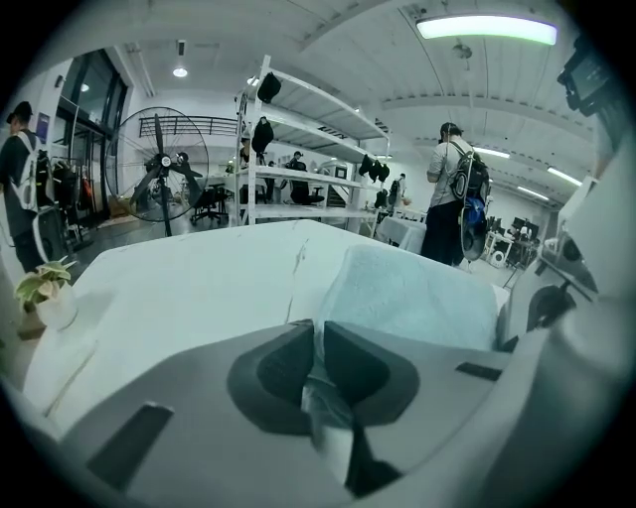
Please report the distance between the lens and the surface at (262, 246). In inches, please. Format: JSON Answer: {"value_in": 12.3}
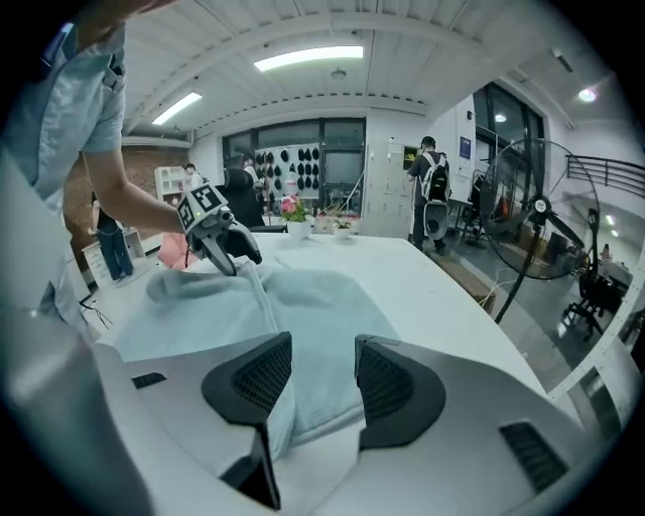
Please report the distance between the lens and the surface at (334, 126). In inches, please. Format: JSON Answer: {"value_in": 103.3}
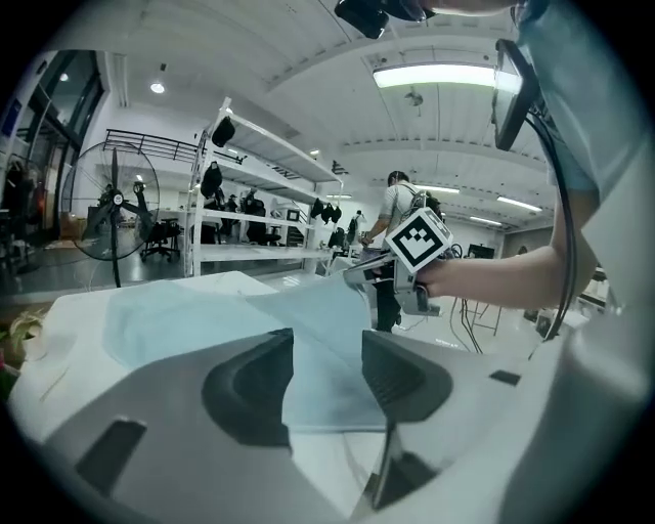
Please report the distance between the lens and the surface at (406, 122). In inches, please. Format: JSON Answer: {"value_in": 69.2}
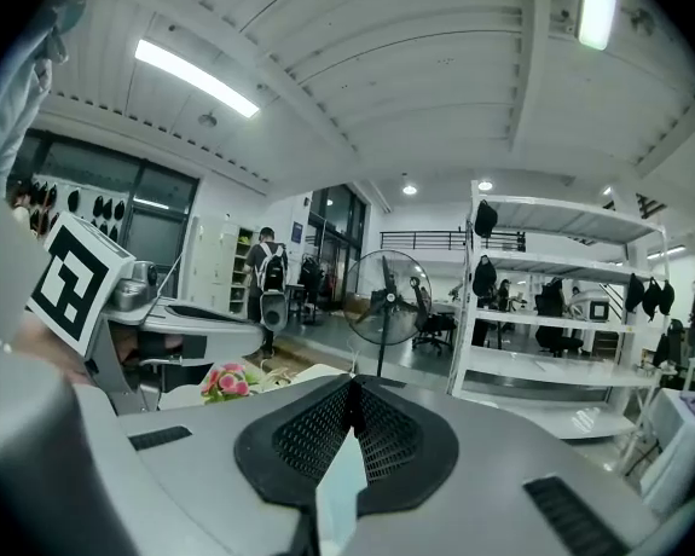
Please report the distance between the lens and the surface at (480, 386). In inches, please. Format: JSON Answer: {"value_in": 54.0}
